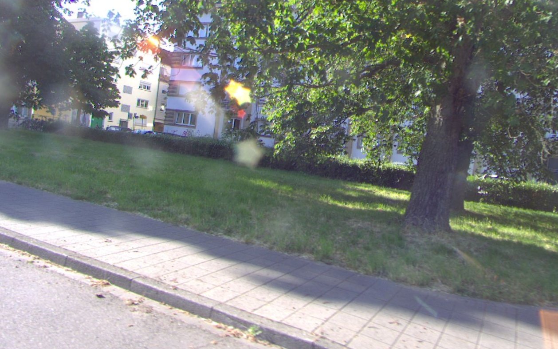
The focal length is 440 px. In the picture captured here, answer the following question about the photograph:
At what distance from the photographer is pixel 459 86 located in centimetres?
833

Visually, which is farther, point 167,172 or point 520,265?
point 167,172

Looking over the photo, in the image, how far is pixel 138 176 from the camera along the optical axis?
11.9m

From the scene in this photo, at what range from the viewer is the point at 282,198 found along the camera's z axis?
40.7 ft

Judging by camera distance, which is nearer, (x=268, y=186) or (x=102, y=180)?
(x=102, y=180)

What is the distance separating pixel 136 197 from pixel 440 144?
6.01 m

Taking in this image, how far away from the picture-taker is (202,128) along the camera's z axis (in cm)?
4741

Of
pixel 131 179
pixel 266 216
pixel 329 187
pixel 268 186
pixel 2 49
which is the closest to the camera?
pixel 266 216

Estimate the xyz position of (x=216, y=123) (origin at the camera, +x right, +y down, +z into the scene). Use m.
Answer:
(-6.54, -5.21, 46.50)

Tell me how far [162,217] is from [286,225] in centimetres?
208

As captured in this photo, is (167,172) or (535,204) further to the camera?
(535,204)

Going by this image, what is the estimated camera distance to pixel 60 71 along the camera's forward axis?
2556 centimetres

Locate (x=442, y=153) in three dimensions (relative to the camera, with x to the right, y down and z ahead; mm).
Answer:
(3162, -392, 8335)

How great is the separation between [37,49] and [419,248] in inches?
964

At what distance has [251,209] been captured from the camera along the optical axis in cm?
902

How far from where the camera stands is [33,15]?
28229 millimetres

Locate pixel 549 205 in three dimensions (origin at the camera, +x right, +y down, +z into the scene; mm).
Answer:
(11928, 1316, 18794)

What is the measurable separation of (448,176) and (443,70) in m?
1.97

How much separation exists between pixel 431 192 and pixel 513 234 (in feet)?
11.2

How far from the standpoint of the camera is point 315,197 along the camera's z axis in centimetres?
1305

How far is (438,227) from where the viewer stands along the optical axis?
8.27 metres

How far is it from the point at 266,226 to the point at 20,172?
6189mm

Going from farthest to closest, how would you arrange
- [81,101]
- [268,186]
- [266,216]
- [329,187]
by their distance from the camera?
[81,101]
[329,187]
[268,186]
[266,216]
